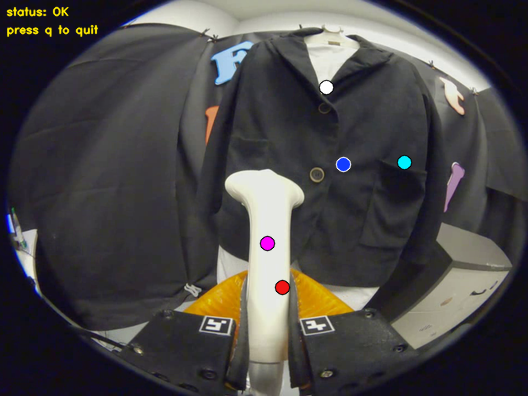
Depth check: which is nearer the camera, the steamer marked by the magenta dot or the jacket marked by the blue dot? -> steamer
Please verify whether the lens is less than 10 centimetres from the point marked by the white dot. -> Nope.
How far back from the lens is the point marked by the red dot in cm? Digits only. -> 10.0
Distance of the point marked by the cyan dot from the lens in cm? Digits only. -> 21.3
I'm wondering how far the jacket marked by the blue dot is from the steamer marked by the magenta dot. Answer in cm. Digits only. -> 19.8
